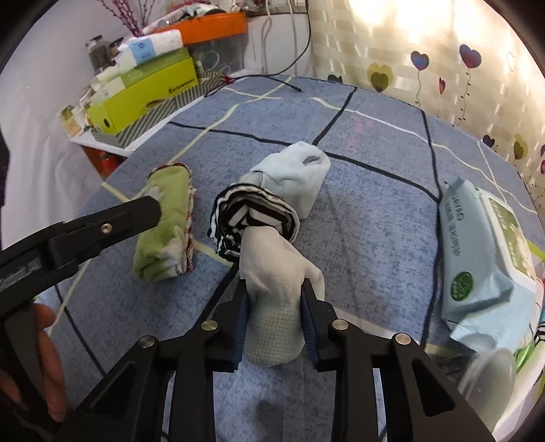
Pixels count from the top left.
viewer distance to the surface at [256, 72] (inches): 20.4
the surface at [234, 210] observed depth (inches): 4.9
the pale grey sock at [277, 299] camera range (inches): 3.9
viewer distance to the striped sock at [254, 214] (inches): 5.0
camera-to-blue bedspread at [371, 238] distance (inches): 6.5
the surface at [371, 232] distance from viewpoint (inches): 6.7
